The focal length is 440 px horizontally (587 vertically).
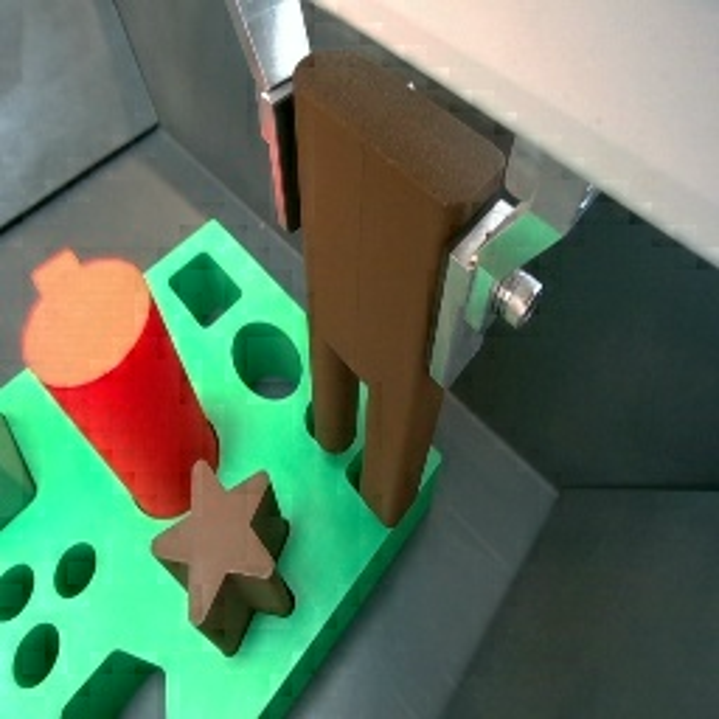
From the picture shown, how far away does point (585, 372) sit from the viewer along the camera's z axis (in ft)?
0.83

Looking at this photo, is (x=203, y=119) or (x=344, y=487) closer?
(x=344, y=487)

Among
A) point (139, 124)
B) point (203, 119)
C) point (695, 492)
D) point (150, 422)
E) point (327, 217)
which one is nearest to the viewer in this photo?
point (327, 217)

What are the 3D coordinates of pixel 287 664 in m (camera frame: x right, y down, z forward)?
(-0.030, 0.109, 0.207)

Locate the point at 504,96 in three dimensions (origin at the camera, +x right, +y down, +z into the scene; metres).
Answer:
(0.026, -0.033, 0.073)

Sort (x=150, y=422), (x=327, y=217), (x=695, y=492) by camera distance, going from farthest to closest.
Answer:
1. (x=695, y=492)
2. (x=150, y=422)
3. (x=327, y=217)

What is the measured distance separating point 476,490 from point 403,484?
125mm

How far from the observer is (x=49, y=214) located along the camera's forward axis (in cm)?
43.6

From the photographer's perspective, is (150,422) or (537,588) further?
(537,588)

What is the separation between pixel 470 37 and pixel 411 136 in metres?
0.04

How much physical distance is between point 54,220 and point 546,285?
45.0cm

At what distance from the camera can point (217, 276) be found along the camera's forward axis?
1.118 ft

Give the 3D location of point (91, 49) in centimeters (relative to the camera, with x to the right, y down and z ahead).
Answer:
(-27.9, -25.0, 46.6)

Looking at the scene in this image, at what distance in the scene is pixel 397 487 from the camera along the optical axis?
0.622 feet

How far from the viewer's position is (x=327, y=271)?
154mm

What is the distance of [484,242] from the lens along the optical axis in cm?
10.5

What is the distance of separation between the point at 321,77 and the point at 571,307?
0.609 ft

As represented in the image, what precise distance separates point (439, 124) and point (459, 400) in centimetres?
22.8

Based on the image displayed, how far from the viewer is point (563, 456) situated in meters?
0.28

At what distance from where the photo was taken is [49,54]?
447mm

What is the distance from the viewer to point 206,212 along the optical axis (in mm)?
430

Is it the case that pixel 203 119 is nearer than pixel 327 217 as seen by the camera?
No

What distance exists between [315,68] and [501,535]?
240 mm
